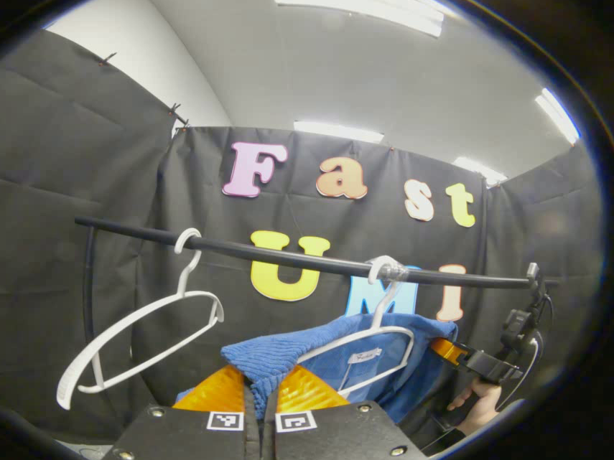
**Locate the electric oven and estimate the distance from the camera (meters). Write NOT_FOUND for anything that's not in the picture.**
NOT_FOUND

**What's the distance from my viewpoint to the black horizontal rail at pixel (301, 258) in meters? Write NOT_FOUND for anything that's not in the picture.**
0.271

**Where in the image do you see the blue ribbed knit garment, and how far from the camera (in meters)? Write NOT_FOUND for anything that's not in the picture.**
(366, 362), 0.272 m

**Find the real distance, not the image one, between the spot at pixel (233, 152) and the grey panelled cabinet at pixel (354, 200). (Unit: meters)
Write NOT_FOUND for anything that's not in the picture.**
NOT_FOUND

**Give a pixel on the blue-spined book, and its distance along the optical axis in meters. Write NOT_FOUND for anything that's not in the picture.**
NOT_FOUND

